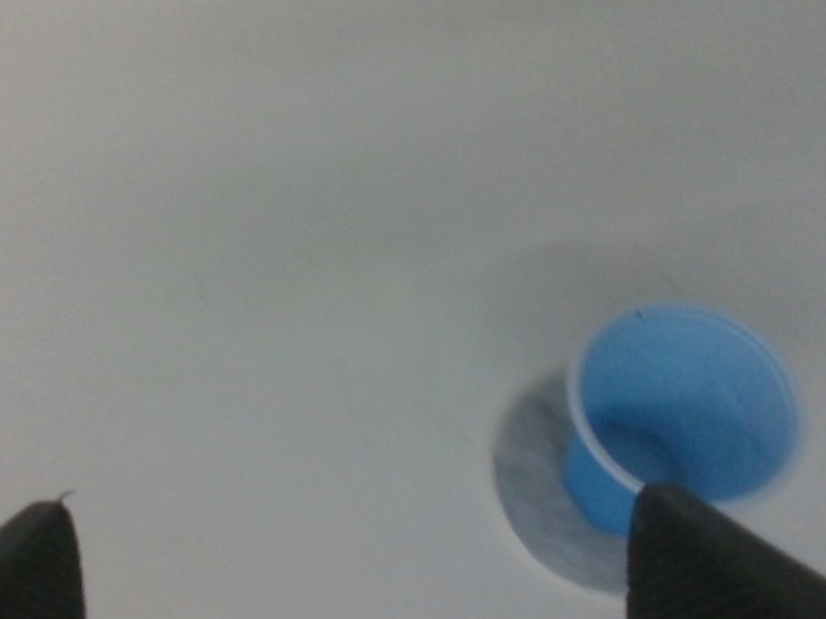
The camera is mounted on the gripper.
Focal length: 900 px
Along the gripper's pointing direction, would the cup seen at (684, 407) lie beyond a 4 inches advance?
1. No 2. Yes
2.
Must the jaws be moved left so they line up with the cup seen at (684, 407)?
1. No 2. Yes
1.
